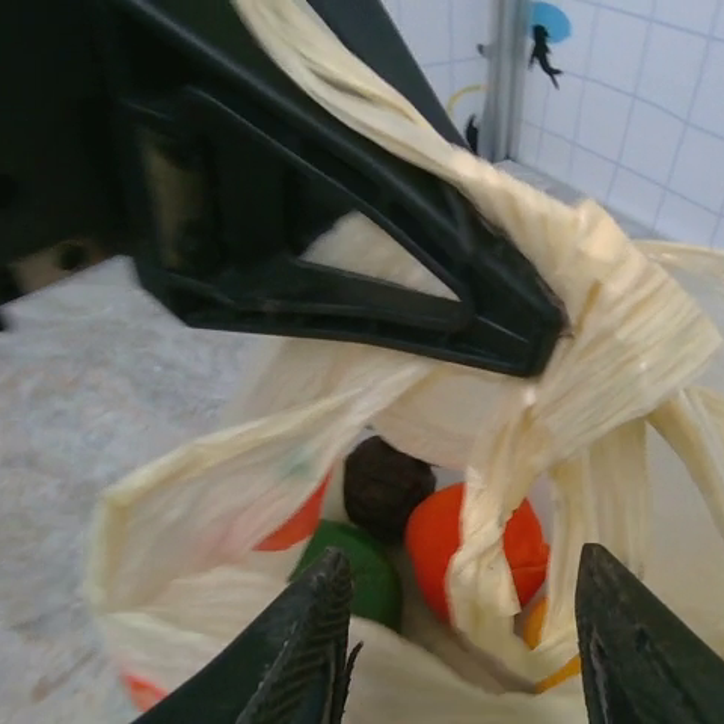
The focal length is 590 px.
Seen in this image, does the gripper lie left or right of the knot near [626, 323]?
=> left
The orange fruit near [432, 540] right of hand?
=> No
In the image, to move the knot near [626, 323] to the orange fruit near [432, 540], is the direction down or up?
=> down
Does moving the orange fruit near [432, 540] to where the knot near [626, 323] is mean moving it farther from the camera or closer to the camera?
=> closer
